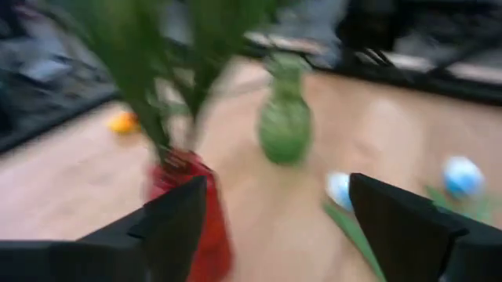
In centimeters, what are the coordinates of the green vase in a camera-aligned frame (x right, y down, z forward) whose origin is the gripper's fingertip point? (3.0, -4.1, 20.7)
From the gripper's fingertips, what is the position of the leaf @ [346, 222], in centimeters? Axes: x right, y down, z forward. (9.1, 6.7, 16.6)
